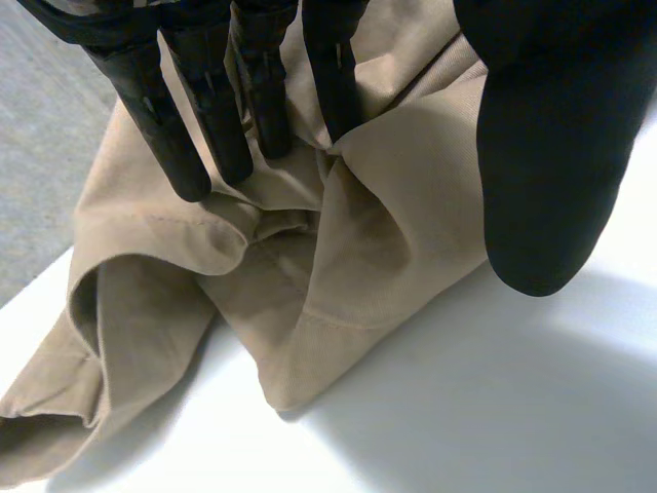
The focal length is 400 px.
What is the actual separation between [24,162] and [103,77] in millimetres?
159

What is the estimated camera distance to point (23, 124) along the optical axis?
0.527 m

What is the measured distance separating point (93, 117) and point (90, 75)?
0.057m

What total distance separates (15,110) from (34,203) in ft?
0.400

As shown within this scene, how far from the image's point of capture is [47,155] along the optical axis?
21.58 inches

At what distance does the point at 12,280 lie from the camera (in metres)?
0.551

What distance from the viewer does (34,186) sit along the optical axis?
54.5cm

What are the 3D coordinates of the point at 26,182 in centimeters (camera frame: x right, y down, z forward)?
(-41.0, -9.1, 54.0)

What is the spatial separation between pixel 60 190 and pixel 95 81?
0.531 ft

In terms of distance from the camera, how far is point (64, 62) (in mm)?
540

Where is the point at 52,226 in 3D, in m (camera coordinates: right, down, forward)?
(-0.392, -0.033, 0.566)

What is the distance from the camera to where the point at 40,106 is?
0.534 metres

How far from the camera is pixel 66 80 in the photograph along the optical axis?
1.785ft

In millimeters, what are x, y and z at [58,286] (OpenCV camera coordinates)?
(-341, 45, 502)

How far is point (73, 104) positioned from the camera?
55.4 cm

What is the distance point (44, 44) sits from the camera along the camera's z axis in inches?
20.66

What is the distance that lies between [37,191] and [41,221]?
4.1 cm
